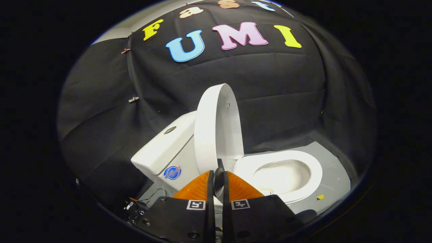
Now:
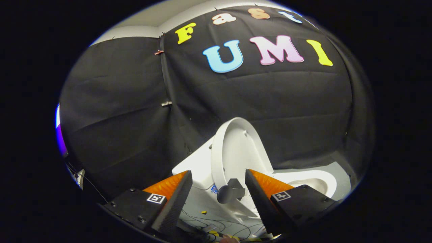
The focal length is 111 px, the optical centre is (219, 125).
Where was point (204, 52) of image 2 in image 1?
[166, 45]
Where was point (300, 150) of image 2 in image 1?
[273, 131]
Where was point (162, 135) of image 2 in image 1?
[134, 132]
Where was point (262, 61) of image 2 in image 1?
[223, 46]
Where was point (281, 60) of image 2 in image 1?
[243, 44]
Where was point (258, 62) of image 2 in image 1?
[219, 48]
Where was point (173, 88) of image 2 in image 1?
[139, 83]
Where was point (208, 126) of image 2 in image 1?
[175, 116]
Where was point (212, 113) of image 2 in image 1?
[178, 102]
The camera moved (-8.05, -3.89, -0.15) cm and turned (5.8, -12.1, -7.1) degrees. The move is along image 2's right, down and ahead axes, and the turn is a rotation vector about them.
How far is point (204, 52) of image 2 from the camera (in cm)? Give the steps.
In image 1: (166, 45)
Lens distortion: too large to triangulate
Depth by eye ≈ 82.9 cm
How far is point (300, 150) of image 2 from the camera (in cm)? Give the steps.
In image 1: (273, 131)
Lens distortion: too large to triangulate
Depth by eye ≈ 74.9 cm
